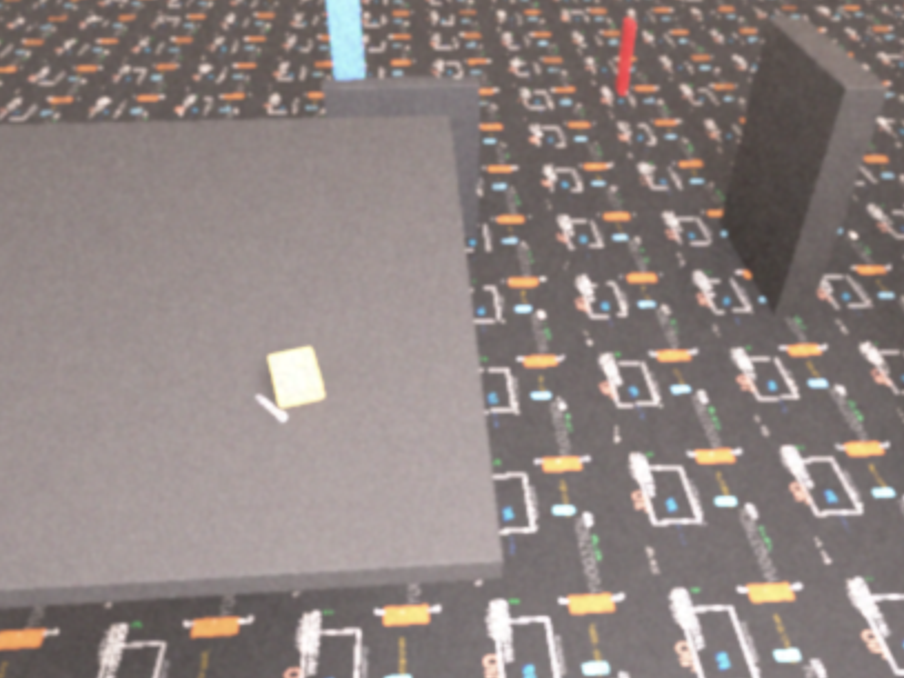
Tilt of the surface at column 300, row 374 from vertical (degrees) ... 90 deg
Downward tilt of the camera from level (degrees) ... 40 deg
